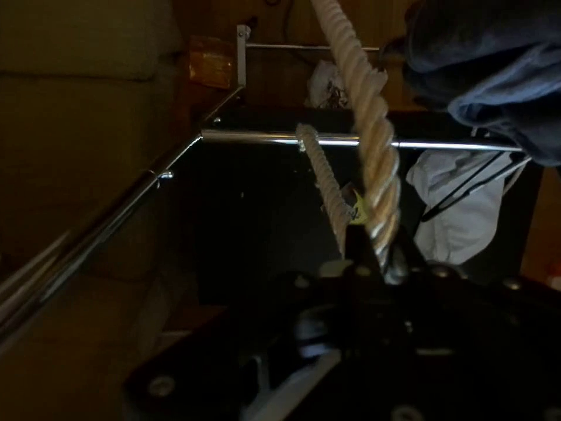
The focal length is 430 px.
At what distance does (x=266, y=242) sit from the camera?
1.184 m

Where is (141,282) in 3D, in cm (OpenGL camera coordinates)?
(-38.2, -20.0, -120.3)

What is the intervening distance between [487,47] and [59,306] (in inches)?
43.37

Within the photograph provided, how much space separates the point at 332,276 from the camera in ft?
0.426

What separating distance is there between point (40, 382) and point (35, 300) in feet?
2.864

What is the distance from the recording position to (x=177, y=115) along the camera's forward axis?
4.377ft

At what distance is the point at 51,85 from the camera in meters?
1.000

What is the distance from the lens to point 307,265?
3.953 ft

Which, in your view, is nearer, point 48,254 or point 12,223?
point 48,254

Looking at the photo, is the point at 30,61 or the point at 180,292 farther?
the point at 180,292

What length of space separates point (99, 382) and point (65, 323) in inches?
7.42

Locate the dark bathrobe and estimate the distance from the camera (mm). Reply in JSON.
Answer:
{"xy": [534, 87], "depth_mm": 380}

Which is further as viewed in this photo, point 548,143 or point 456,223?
point 456,223

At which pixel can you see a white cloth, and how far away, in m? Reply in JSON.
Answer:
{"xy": [453, 204], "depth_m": 1.093}

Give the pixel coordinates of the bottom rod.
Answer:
(337, 141)

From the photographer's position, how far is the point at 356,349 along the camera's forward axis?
8.9cm

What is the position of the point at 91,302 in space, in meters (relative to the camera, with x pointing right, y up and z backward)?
(-0.484, -0.237, -1.122)

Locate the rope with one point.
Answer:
(381, 157)

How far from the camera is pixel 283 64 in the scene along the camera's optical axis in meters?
1.446

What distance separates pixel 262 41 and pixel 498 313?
1459 millimetres

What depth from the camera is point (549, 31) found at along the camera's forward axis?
0.314m
